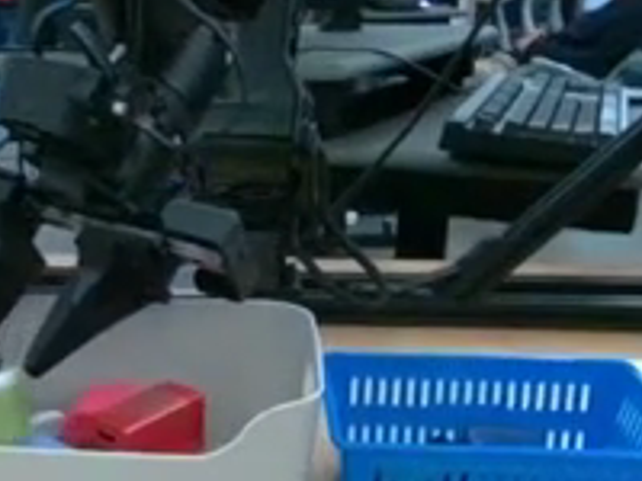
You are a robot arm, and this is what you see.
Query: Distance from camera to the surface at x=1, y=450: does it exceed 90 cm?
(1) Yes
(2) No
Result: 2
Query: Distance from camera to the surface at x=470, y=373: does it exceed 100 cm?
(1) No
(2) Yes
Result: 1
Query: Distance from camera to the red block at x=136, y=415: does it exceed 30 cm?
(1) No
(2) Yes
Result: 2
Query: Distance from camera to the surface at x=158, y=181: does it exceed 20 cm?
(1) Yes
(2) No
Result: 1
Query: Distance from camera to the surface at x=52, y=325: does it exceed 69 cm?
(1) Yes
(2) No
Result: 2
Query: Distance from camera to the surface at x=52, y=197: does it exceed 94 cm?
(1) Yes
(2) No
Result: 2
